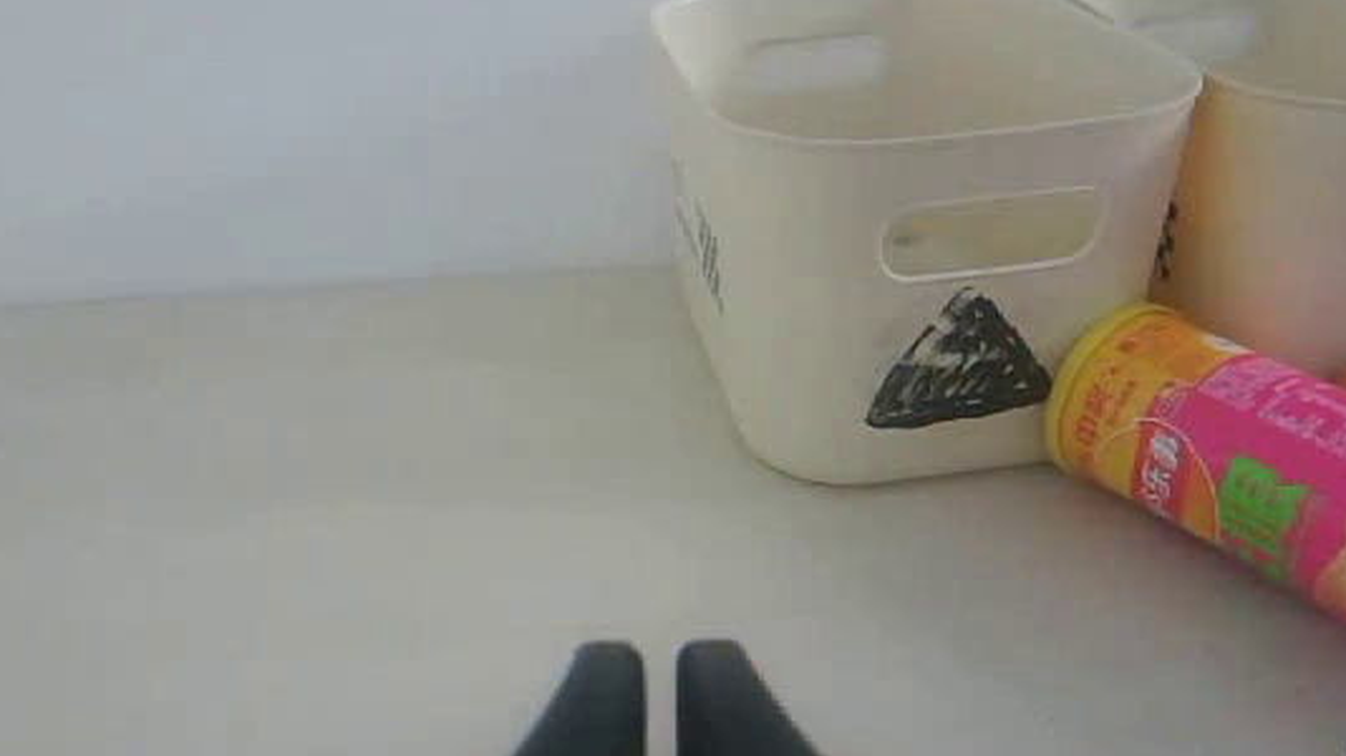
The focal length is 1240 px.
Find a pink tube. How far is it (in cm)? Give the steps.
Pixel: (1289, 487)
Edges: (1240, 557), (1336, 386)
Apparent size = √((1336 − 1240)² + (557 − 386)²) = 196 px
Actual size ≈ 6.3 cm
Depth = focal length × actual size ÷ apparent size = 1240 × 6.3 ÷ 196 = 39.9 cm
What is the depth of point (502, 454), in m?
0.526
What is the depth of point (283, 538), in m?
0.480
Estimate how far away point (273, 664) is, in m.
0.418
